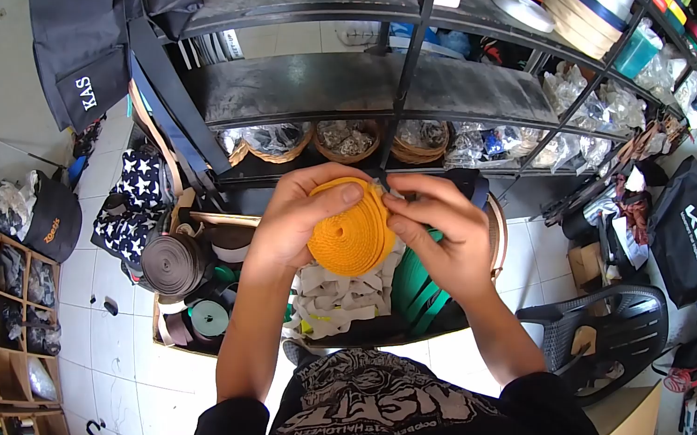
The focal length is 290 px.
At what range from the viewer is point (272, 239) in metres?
0.235

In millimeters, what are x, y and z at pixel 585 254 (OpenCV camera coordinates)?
(1521, 245, 1356)

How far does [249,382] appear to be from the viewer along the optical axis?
0.943 ft

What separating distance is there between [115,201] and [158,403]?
1098mm

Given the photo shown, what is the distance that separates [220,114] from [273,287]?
50.4cm

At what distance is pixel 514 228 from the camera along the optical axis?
5.159ft

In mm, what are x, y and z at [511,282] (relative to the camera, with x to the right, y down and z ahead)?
(970, 391, 1471)

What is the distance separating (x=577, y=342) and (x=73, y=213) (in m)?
3.431

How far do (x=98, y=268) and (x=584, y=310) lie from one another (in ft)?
9.636

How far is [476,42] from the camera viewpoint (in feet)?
6.360

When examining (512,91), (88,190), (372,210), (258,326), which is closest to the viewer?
(372,210)

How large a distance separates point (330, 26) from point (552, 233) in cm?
265.2

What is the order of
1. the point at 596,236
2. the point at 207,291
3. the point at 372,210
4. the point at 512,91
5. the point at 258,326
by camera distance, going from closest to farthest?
the point at 372,210 → the point at 258,326 → the point at 207,291 → the point at 512,91 → the point at 596,236

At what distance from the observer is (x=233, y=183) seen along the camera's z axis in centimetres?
85.0

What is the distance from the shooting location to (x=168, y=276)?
54.6 cm

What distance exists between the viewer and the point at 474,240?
0.212m

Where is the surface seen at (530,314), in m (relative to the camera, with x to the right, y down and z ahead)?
(0.934, 0.498, 1.190)

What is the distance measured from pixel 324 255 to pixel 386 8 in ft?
1.352

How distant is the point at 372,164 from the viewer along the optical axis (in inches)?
35.10

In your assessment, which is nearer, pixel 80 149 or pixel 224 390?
pixel 224 390

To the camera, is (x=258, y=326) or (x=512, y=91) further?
(x=512, y=91)

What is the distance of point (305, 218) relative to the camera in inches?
8.91

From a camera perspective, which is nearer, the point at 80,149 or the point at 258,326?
the point at 258,326
